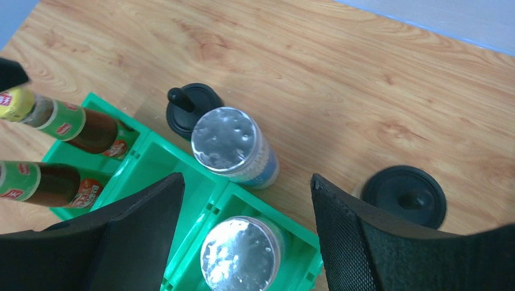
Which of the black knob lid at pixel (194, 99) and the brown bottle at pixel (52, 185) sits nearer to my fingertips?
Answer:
the black knob lid
